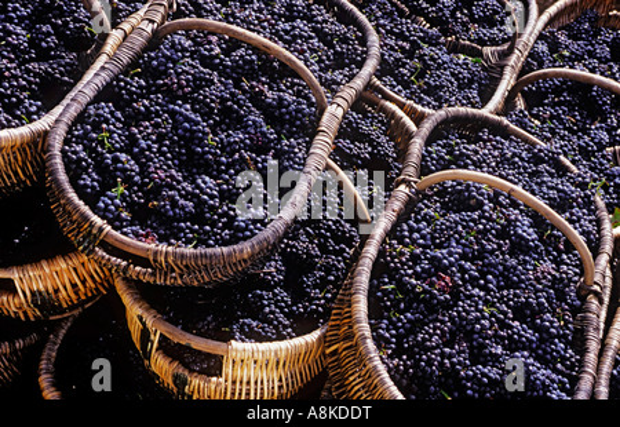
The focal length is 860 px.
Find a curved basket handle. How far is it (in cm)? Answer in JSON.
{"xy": [524, 200], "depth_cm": 154.7}
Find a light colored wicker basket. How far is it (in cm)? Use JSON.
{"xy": [237, 357], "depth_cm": 141.7}
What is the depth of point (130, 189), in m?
1.462
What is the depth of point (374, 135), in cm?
176.0
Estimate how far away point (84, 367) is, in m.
1.604
